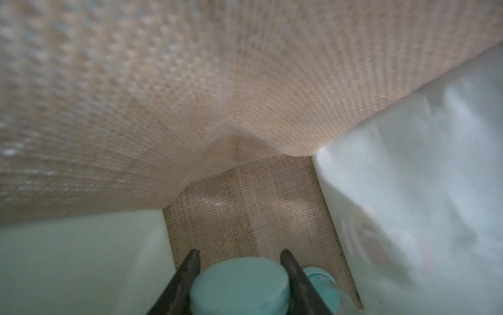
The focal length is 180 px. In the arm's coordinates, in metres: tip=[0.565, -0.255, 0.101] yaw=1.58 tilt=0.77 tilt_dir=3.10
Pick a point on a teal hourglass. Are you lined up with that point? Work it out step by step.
Teal hourglass: pixel (239, 284)
Where the gripper would land if lowered vertically: (244, 257)
Gap right in the image ~ -0.003 m
Gap up in the image ~ -0.004 m
Image right, in the arm's axes = (cos(yaw), sin(yaw)) = (cos(1.58), sin(1.58)) = (-0.009, 1.000)
Image up, in the arm's axes = (-sin(yaw), cos(yaw)) = (-1.000, -0.009)
Move = gap right * image right + gap up * image up = -0.003 * (-0.009, 1.000) + (-0.004) * (-1.000, -0.009) = (0.004, -0.003) m
Goal = tip + move = (0.565, -0.255) + (0.004, -0.003) = (0.569, -0.258) m
Distance to move = sqrt(0.004**2 + (-0.003)**2) = 0.005 m
Lined up (within 0.02 m)? 0.005 < 0.02, so yes
